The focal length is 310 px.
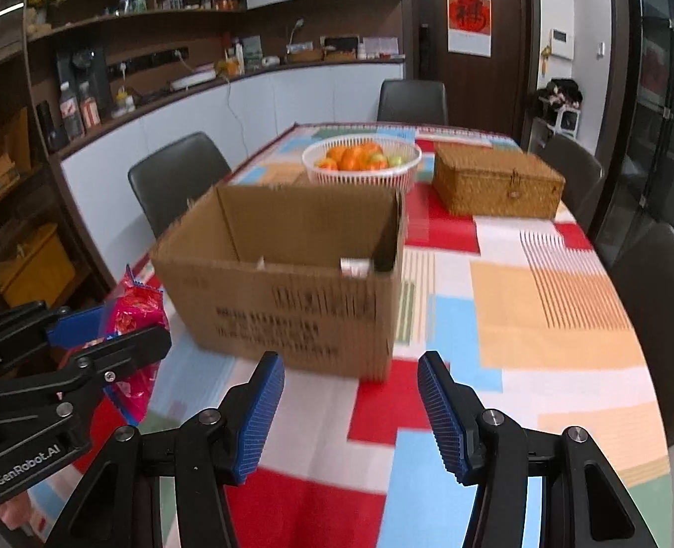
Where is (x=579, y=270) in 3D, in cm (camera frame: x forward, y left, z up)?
(39.7, -40.6, 0.7)

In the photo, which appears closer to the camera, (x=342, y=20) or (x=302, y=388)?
(x=302, y=388)

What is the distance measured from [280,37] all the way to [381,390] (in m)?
2.405

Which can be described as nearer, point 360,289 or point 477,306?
point 360,289

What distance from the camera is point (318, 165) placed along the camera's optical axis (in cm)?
64.2

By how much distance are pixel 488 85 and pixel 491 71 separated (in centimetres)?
12.3

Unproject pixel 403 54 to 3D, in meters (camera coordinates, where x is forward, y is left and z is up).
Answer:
(1.662, -0.434, 1.489)

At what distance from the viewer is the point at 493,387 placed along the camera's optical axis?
282 mm

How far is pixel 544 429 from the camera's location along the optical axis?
23.2 cm

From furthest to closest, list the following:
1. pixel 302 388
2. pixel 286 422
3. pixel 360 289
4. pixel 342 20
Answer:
pixel 342 20, pixel 302 388, pixel 286 422, pixel 360 289

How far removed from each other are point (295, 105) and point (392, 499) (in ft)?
7.013

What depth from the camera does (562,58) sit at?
4.302 feet

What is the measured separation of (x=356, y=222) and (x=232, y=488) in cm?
31.1

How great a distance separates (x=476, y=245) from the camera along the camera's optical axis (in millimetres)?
464

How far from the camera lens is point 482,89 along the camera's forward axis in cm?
184.2

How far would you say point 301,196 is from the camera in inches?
13.38

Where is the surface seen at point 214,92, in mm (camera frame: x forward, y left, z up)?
(1272, 630, 918)

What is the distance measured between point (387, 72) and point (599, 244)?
1769 mm

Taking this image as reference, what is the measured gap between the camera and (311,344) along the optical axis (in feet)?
0.910

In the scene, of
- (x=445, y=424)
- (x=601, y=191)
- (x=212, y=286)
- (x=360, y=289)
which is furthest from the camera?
(x=601, y=191)

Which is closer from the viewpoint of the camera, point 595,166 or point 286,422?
point 286,422

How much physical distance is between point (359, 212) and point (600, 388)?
1.197ft

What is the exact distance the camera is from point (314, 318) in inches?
9.81
